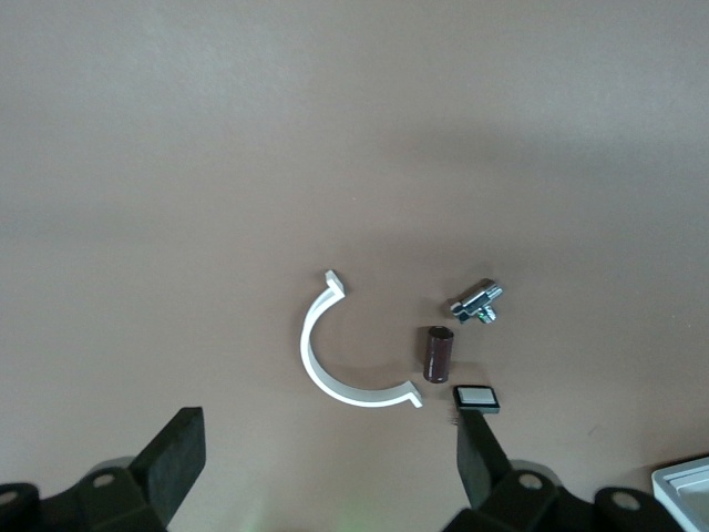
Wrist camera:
If a robot used the white curved clip at <322, 378>'s position as its estimate of where the small metal fitting at <478, 302> is, which way would that estimate be off in the image, right or left?
Left
If the white curved clip at <322, 378> is towed to the right on screen, is it being pulled toward the brown cylinder at <439, 354>?
Yes
